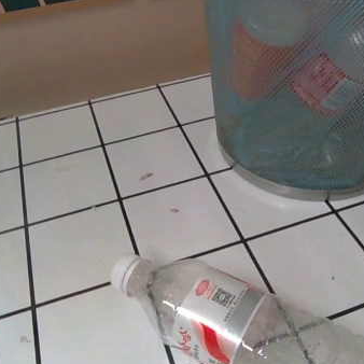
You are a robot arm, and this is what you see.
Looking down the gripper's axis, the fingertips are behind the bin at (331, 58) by 258 mm.
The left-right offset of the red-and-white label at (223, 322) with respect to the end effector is 20 mm to the right.
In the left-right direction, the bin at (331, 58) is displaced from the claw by 102 mm to the right.
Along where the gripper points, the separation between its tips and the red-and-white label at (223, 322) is 147 mm.
